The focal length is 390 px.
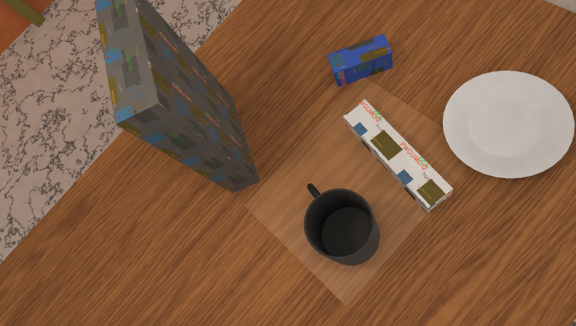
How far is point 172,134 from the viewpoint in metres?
0.457

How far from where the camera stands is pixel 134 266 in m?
0.686

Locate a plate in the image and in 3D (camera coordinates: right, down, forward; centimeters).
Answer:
(508, 124), at (32.9, -5.7, 57.7)

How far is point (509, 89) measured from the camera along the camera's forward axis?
588 mm

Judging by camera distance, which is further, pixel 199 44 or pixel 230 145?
pixel 199 44

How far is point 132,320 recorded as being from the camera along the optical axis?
65.5 centimetres

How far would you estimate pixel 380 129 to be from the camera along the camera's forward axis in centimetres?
59.6

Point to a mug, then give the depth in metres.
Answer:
(341, 226), 0.600 metres

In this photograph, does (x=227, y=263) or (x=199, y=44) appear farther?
(x=199, y=44)

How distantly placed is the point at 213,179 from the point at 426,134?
13.49 inches

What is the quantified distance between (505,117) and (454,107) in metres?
0.074

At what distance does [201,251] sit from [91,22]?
2.071 metres

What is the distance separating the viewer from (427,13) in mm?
680

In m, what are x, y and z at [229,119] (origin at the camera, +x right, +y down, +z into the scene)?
(-0.098, -0.073, 0.648)

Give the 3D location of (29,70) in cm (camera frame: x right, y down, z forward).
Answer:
(-149.0, -53.1, 223.1)

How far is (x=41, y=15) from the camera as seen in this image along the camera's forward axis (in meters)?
2.323

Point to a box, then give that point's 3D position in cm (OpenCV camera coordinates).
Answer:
[397,156], at (16.3, -1.0, 57.5)

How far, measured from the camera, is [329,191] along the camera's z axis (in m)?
0.514

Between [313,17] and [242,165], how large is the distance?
34.2cm
